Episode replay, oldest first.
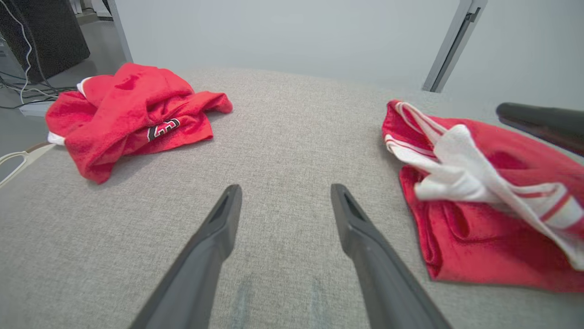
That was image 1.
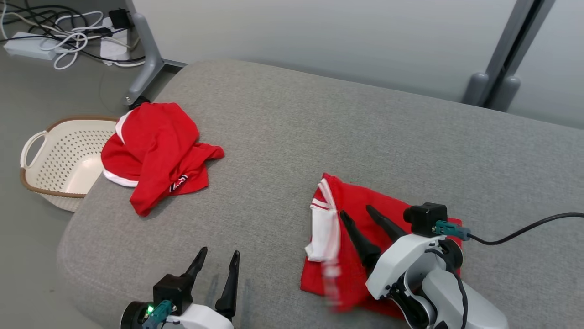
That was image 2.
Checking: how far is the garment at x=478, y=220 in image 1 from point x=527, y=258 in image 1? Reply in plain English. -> About 4.5 centimetres, straight-line.
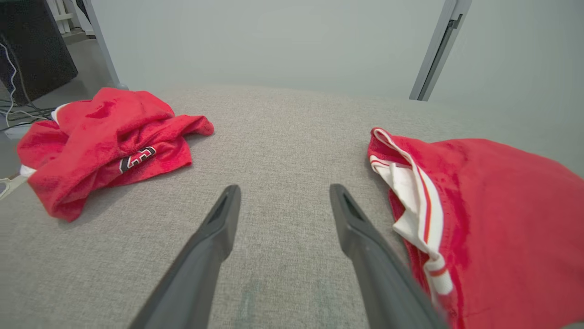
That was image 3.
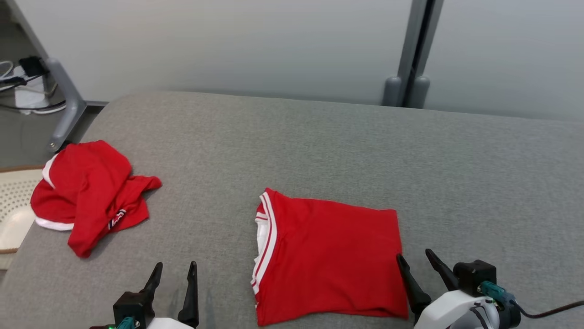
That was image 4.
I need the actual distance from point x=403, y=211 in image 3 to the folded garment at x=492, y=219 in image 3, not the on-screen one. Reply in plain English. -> Around 5.9 centimetres, point to point.
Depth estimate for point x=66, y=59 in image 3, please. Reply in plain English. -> Roughly 130.3 centimetres.
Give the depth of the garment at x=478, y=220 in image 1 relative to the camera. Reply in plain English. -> The depth is 15.5 centimetres.
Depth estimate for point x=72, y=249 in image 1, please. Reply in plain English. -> Estimated at 15.8 centimetres.
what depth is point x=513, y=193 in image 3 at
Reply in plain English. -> 17.2 centimetres.
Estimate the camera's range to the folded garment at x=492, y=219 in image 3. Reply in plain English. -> Its depth is about 15.6 centimetres.
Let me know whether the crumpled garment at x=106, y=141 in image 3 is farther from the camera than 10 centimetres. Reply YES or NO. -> YES.
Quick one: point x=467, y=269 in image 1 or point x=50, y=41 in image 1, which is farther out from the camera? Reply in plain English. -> Farther: point x=50, y=41 in image 1
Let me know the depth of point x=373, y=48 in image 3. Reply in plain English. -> About 61.3 centimetres.
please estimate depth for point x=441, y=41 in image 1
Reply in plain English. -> I'd estimate 59.5 centimetres.
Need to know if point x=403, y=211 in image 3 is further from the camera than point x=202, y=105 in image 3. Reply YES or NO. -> NO.
